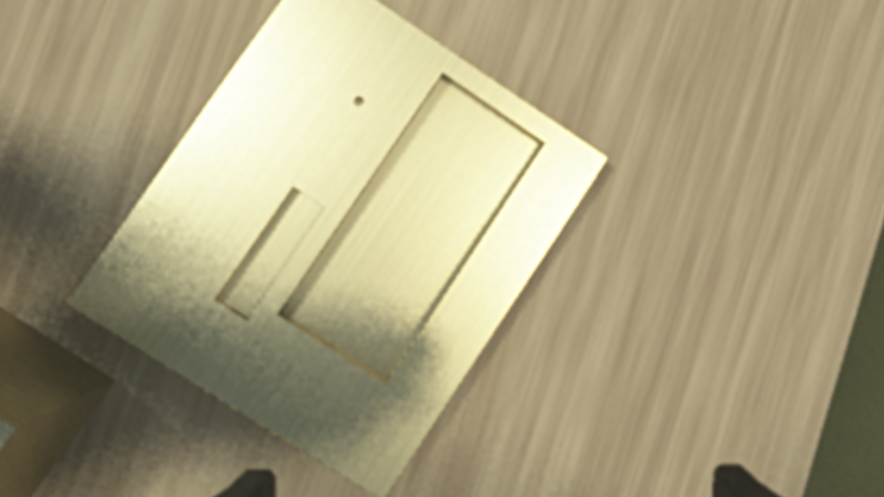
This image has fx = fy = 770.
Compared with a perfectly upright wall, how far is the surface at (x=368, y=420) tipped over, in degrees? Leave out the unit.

90

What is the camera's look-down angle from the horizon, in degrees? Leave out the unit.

88

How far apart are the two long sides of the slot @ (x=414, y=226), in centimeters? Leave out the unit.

5

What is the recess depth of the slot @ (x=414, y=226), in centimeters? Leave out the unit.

1

